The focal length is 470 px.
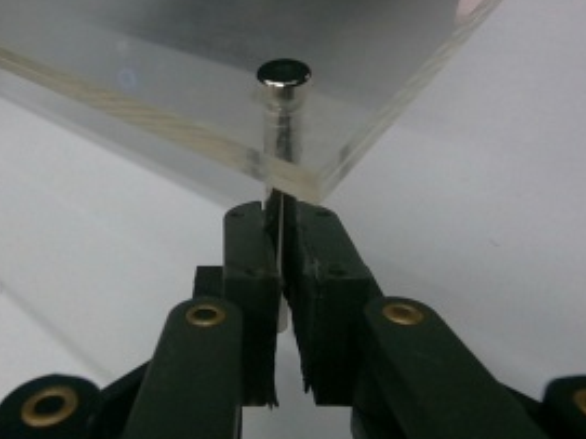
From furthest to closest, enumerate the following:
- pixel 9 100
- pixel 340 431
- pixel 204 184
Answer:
pixel 9 100
pixel 204 184
pixel 340 431

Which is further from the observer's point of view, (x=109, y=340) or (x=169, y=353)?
(x=109, y=340)

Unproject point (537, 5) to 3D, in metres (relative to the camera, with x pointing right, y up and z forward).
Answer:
(0.094, 0.084, 0.193)

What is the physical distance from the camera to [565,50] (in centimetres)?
17.7

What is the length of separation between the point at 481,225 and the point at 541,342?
3.5cm

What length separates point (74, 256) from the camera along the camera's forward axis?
0.499 feet

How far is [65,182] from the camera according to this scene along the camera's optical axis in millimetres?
172

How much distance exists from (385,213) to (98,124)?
0.401ft

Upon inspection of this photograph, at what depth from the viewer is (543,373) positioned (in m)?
0.12

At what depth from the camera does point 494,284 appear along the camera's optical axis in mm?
132

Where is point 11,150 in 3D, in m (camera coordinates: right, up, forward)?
(-0.120, 0.030, 0.187)

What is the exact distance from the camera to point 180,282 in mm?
142

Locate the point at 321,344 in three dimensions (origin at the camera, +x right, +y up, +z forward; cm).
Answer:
(0.4, -2.0, 7.5)

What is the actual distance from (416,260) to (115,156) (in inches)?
4.57

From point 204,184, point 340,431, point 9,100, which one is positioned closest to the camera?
point 340,431

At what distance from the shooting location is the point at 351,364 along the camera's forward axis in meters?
0.07

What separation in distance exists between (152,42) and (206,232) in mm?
108

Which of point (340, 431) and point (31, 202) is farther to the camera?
point (31, 202)

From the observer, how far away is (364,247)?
142 mm

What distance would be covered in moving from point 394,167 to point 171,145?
0.08 metres

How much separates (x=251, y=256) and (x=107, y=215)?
0.323ft

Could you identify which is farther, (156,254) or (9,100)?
(9,100)

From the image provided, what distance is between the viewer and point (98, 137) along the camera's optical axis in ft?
0.60
